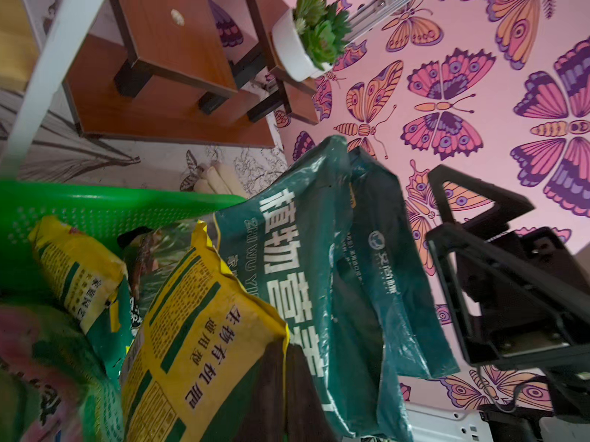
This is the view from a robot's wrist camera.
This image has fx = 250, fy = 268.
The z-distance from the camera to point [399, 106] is sixty-four centimetres.
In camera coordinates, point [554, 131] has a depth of fifty centimetres.
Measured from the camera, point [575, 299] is twelve centimetres away.
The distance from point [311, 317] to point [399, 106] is sixty-three centimetres.
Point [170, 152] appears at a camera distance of forty-three centimetres.
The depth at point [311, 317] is eighteen centimetres.
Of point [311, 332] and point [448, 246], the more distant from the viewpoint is point [311, 332].
